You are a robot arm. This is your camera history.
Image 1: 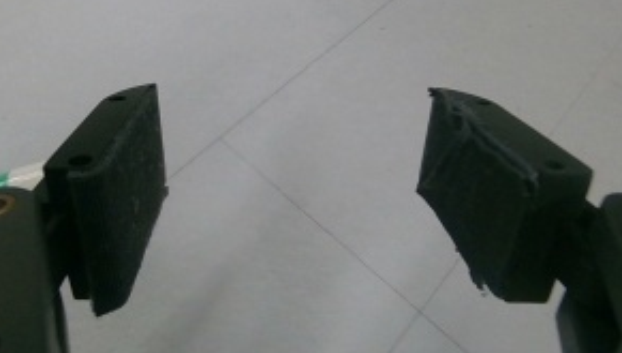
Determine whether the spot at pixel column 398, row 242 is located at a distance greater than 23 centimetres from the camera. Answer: no
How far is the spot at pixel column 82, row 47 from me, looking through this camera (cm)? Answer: 18.5 centimetres or so.
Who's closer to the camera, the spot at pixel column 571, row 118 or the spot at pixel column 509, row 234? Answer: The spot at pixel column 509, row 234 is in front.
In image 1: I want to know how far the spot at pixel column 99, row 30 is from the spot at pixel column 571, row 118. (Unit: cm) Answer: Just about 20.3 centimetres.
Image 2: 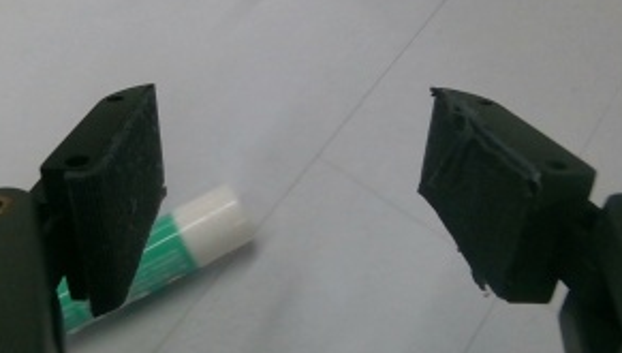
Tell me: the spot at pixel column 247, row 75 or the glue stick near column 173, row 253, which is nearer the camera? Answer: The glue stick near column 173, row 253 is closer.
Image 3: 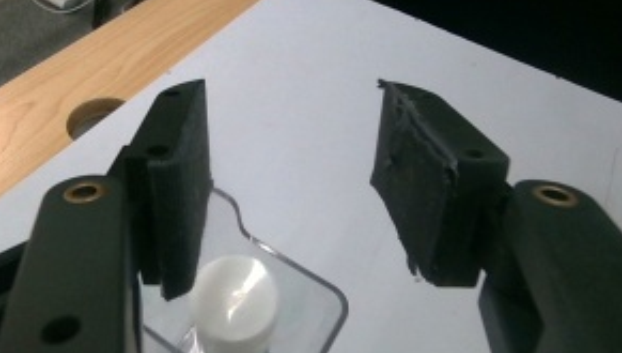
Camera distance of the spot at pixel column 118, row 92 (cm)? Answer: It's 33.8 centimetres away.
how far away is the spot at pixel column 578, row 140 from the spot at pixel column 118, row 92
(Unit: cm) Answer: Best guess: 34.2 centimetres.
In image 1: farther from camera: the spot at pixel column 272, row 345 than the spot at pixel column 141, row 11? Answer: no
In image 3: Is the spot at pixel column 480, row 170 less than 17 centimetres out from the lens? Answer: yes
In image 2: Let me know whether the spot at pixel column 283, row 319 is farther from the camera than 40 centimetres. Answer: no
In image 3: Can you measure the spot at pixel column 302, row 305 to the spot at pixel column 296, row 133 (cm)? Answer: About 17.2 centimetres, straight-line.
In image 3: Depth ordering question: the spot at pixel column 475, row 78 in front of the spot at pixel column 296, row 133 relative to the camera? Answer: no
